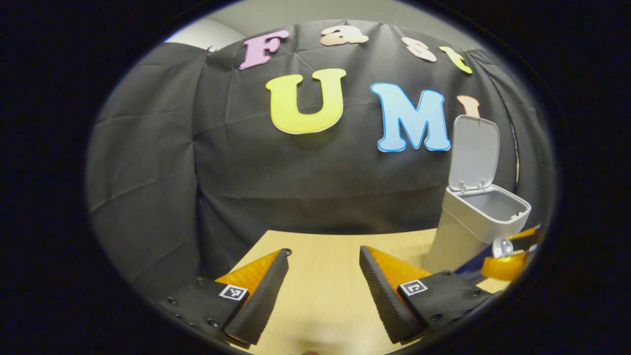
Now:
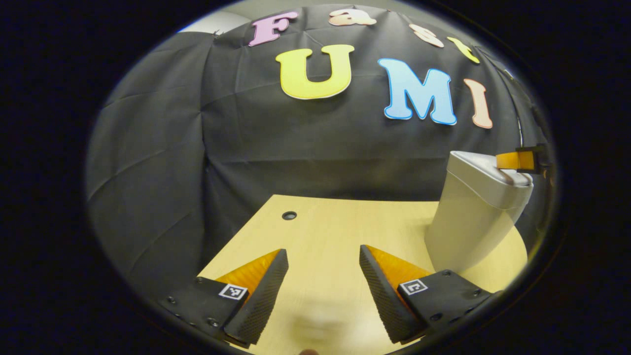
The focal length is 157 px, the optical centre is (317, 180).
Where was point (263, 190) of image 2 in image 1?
[258, 225]
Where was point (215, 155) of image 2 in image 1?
[208, 188]
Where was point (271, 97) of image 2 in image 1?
[262, 130]
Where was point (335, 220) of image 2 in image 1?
[331, 258]
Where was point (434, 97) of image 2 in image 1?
[428, 123]
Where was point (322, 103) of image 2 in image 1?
[314, 137]
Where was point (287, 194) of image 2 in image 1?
[282, 230]
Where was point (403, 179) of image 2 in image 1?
[399, 211]
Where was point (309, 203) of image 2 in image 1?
[304, 238]
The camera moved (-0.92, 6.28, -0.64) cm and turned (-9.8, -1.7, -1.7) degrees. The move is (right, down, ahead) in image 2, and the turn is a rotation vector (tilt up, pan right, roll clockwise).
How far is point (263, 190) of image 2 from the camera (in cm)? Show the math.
Match in image 1: (258, 225)
Lens distortion: too large to triangulate
Depth by eye ≈ 79.1 cm
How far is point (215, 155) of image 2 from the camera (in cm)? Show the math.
Match in image 1: (208, 188)
Lens distortion: too large to triangulate
Depth by eye ≈ 76.1 cm
